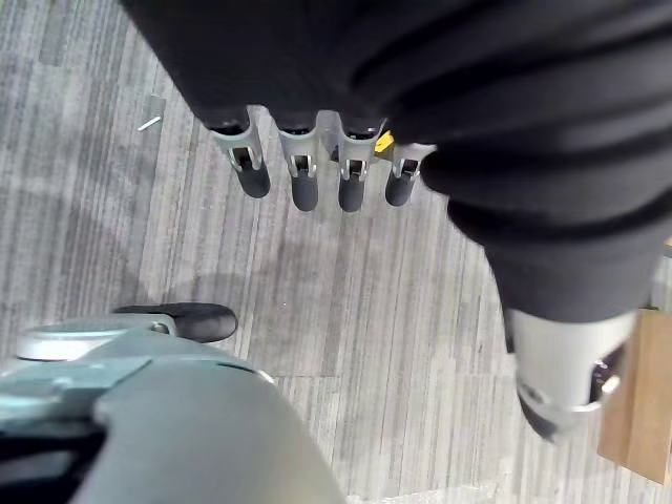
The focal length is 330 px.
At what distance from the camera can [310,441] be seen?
6.29 inches

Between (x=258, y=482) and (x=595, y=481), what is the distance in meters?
1.504

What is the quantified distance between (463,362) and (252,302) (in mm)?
545

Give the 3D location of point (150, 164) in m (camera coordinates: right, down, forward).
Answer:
(-0.308, -0.171, 0.529)

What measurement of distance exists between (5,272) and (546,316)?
2.124ft

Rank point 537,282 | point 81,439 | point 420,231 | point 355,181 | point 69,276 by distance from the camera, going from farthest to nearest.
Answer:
point 420,231 → point 69,276 → point 355,181 → point 81,439 → point 537,282

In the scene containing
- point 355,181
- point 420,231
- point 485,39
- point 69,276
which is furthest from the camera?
point 420,231

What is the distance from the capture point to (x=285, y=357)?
630mm

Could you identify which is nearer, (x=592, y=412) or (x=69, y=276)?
(x=592, y=412)

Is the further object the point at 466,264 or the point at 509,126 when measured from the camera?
the point at 466,264

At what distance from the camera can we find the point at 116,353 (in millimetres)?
161

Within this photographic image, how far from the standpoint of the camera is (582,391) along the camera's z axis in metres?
0.079

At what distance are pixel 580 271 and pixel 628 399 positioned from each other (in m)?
1.358

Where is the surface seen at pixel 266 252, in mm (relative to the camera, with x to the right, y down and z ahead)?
(-141, -34, 605)

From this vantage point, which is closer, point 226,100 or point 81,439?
point 226,100

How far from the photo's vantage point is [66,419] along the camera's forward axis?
0.393ft

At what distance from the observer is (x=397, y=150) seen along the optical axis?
0.469ft

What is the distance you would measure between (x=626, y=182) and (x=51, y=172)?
649 mm

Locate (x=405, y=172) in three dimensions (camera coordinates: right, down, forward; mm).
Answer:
(30, -46, 155)

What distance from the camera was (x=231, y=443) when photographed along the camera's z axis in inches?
4.47

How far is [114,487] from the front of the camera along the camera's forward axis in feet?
0.302

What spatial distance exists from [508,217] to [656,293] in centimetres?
131.5

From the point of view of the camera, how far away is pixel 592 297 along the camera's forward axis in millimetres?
64
